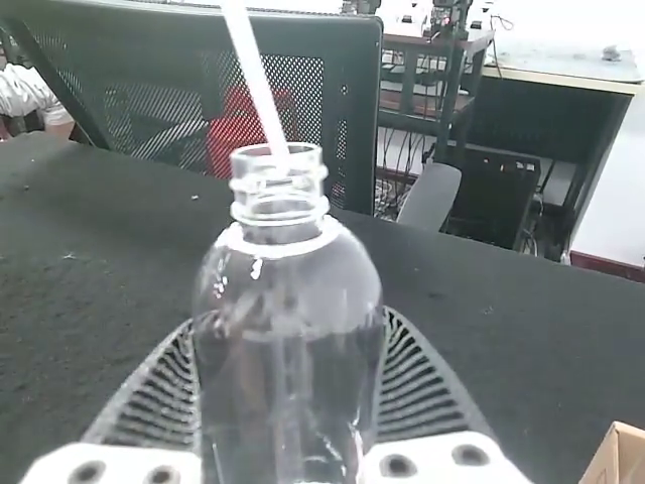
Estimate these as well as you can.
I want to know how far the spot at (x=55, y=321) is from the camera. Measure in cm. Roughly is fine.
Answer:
Approximately 34 centimeters.
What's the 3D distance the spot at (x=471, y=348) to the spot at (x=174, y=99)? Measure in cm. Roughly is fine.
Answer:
Approximately 45 centimeters.
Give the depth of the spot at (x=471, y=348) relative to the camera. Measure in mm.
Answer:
Approximately 323 millimeters.
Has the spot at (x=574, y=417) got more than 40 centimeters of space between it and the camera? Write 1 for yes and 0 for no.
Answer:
0
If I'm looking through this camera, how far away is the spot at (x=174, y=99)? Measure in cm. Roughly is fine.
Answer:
Approximately 57 centimeters.
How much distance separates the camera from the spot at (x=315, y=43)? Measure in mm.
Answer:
Approximately 465 millimeters.
